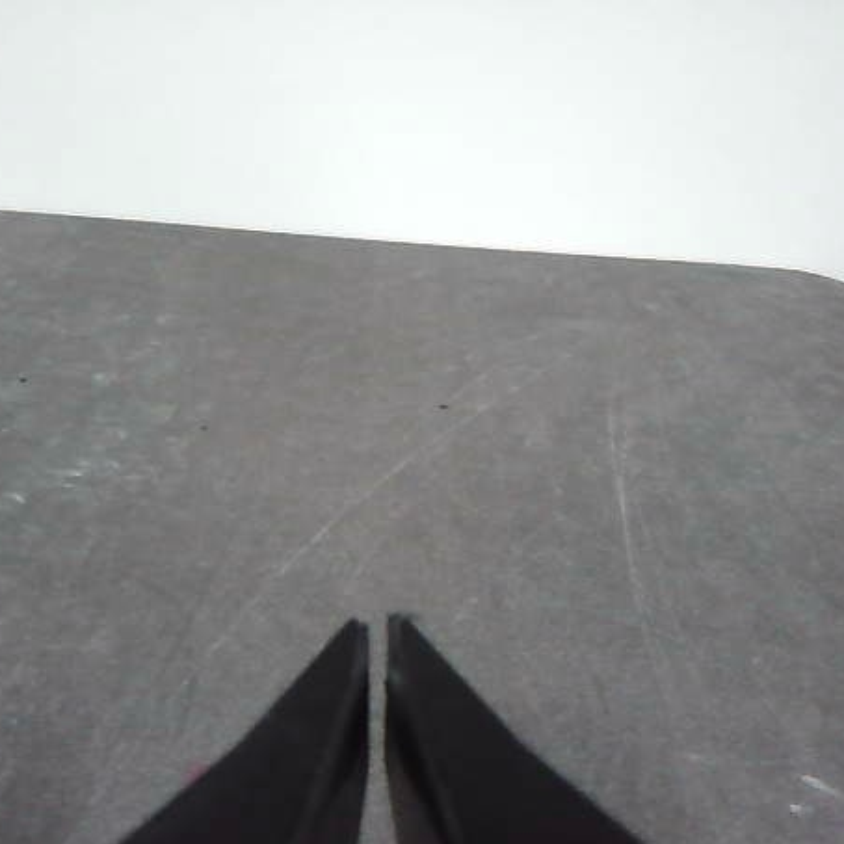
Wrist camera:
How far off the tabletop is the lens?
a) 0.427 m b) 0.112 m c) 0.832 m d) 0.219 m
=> d
